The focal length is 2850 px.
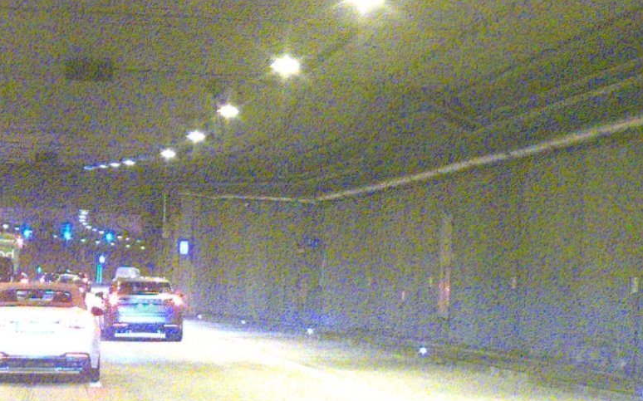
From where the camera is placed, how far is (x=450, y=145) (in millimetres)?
61091

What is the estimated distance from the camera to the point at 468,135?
58.7 metres

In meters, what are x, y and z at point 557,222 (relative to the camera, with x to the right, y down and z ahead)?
(3.96, 0.38, 47.99)

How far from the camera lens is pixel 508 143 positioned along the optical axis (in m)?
53.8

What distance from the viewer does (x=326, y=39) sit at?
42.2 m

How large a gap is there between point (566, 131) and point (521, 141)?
683cm

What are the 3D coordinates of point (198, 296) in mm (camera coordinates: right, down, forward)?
(-2735, 2135, 63472)

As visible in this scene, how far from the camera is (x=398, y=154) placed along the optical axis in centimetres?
6631

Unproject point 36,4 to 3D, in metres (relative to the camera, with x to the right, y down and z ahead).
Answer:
(-3.83, -2.62, 38.29)

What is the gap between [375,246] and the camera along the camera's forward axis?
243 feet

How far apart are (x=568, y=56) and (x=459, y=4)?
6.07 m

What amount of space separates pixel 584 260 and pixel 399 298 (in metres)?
23.2

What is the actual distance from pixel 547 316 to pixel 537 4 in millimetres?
14413

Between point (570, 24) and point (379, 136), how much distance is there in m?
32.6

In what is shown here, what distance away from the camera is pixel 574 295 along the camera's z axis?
45.9m

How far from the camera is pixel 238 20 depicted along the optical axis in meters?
39.7

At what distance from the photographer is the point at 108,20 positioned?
4040 cm
